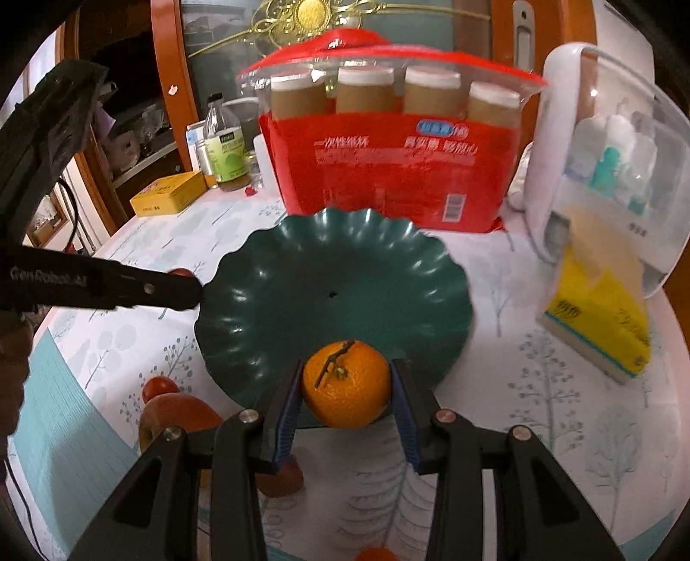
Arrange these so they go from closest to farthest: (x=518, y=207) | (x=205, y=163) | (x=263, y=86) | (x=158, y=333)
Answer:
(x=263, y=86) < (x=158, y=333) < (x=518, y=207) < (x=205, y=163)

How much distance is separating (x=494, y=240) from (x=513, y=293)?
0.09m

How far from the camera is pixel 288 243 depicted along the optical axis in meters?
0.29

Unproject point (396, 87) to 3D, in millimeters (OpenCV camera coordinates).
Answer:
(48, -200, 190)

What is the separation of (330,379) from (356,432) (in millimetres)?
90

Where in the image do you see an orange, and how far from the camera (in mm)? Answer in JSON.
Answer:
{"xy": [345, 383], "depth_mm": 99}

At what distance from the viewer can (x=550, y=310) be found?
189 millimetres

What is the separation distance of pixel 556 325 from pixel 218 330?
0.31m

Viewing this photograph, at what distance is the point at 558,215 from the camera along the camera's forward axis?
0.699 feet

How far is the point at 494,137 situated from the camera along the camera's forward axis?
196 millimetres

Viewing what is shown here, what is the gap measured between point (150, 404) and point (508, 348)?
27.8cm

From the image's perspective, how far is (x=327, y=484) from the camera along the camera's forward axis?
0.460 feet

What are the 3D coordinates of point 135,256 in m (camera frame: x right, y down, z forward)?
(-0.360, -0.069, 0.340)

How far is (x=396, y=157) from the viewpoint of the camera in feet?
0.78

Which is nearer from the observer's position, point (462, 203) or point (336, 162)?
point (336, 162)

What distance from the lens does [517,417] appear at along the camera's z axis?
15.5 cm

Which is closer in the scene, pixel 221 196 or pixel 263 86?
pixel 263 86

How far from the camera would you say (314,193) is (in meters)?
0.29
